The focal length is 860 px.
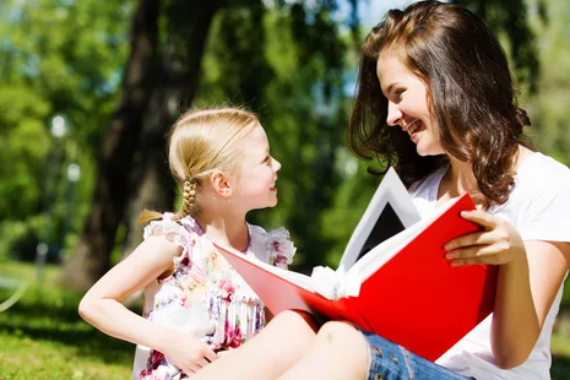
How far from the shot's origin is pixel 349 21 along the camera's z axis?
9244 millimetres

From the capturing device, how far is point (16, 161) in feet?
102

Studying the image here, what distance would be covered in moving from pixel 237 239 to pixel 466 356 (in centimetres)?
95

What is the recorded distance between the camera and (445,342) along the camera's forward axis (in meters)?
2.07

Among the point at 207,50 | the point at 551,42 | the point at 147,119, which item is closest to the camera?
the point at 147,119

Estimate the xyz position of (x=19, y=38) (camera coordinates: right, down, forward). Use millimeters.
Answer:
(-8900, -5068, 28456)

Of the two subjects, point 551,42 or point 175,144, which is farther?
point 551,42

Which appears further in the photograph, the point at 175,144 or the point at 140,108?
the point at 140,108

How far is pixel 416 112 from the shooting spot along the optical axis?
8.39 feet

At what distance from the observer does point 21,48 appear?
28748mm

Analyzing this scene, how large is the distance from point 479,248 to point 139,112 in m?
8.87

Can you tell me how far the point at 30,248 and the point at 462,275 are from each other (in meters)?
34.8

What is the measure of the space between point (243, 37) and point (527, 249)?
8.59 m

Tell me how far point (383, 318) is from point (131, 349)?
165 inches

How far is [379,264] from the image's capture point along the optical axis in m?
1.78

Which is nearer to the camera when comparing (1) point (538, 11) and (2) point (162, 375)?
(2) point (162, 375)

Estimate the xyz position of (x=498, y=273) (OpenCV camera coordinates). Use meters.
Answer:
(0.49, 0.19, 1.97)

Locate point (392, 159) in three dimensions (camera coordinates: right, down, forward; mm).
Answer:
(374, -104, 2984)

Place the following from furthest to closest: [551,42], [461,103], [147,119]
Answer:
[551,42] → [147,119] → [461,103]

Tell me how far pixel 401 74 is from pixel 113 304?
109 centimetres

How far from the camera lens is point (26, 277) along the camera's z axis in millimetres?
18460

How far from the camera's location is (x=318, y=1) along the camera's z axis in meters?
9.06

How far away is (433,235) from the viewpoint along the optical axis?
1.79 m
